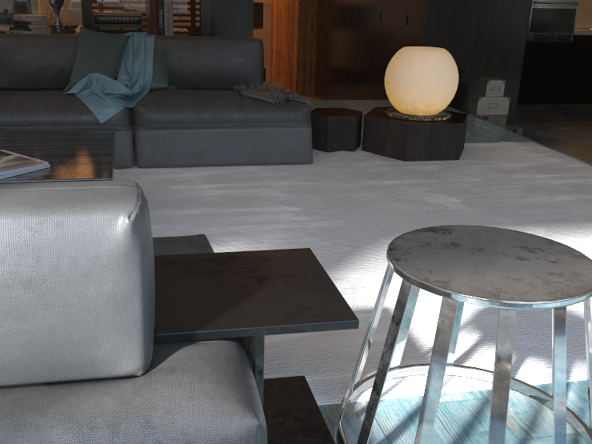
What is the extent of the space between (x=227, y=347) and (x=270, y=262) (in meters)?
0.38

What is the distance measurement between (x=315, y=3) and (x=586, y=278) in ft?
28.4

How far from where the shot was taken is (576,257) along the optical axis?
1.58 meters

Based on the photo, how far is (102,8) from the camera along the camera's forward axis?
613 centimetres

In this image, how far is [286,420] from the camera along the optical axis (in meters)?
1.75

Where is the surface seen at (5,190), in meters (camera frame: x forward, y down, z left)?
(1.20, -0.05, 0.50)

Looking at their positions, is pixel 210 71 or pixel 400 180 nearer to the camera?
pixel 400 180

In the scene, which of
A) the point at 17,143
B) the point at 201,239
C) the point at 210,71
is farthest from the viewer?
the point at 210,71

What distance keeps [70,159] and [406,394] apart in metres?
1.75

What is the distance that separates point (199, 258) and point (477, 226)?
688mm

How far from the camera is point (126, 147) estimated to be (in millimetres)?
3987

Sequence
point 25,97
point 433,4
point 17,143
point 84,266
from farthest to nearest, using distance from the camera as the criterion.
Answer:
point 433,4, point 25,97, point 17,143, point 84,266

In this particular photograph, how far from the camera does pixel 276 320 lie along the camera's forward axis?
1.43 meters

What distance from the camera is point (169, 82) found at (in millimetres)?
4345

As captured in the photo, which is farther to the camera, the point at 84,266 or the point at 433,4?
the point at 433,4

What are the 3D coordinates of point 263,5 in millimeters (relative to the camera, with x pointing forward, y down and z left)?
(11288, -3418, 514)

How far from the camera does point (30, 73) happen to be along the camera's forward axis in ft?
14.0

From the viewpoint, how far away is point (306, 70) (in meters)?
9.83

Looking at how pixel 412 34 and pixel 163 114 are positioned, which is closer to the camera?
pixel 163 114

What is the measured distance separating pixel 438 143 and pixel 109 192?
342 cm

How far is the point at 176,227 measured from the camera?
3.09 metres

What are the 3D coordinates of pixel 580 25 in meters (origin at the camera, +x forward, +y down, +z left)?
(10.50, -2.85, -4.12)

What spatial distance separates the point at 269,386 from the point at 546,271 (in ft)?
2.59
